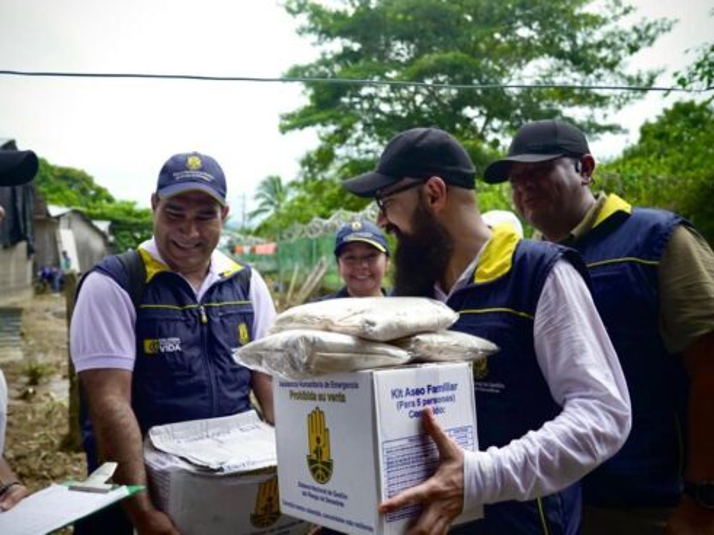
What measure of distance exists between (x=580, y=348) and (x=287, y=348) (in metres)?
0.73

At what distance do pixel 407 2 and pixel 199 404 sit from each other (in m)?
19.8

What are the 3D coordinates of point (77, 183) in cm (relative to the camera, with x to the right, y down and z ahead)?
(-2603, -780, 5828)

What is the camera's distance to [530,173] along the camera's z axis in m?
2.41

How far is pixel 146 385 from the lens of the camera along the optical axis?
7.95 ft

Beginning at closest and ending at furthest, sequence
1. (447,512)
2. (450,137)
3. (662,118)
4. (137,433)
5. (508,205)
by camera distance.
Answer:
(447,512) < (450,137) < (137,433) < (508,205) < (662,118)

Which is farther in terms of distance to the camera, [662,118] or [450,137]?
[662,118]

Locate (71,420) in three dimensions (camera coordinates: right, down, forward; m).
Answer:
(-2.91, 1.56, 6.37)

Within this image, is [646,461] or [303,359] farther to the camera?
[646,461]

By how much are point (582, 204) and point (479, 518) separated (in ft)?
4.26

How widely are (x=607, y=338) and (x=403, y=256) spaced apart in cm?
67

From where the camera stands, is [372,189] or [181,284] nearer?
[372,189]

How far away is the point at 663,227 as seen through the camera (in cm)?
214

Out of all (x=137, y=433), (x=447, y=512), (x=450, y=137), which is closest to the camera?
(x=447, y=512)

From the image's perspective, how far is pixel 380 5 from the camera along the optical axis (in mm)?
20310

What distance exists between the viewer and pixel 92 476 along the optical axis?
1.86 metres

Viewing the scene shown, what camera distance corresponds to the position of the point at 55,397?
874cm

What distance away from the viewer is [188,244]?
2.58 metres

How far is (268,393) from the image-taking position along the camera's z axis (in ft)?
8.85

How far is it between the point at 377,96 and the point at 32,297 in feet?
51.4

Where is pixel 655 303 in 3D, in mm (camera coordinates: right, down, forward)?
(995, 119, 2082)

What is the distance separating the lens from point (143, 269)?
251cm

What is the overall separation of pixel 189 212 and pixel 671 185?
10.7 meters
